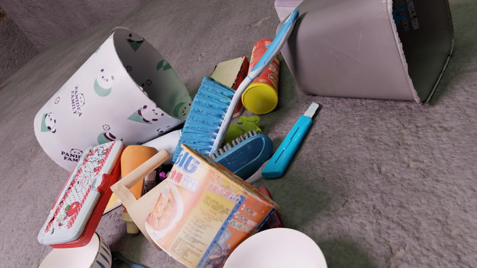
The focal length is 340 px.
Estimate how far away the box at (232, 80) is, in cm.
77.6
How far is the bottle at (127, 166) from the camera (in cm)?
58.9
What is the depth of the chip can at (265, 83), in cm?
74.6
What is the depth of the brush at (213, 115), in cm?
57.9
